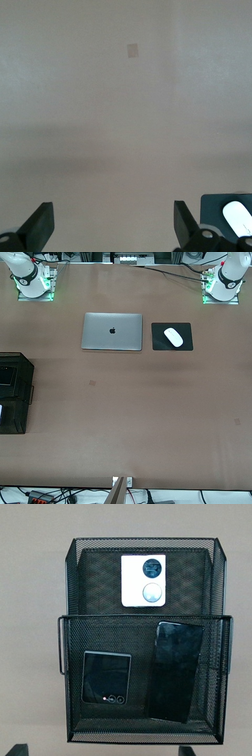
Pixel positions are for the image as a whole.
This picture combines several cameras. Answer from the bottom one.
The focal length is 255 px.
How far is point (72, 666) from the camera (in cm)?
41.6
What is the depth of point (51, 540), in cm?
50.2
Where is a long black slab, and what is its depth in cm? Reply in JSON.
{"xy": [174, 672], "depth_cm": 40.5}
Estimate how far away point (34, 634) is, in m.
0.530
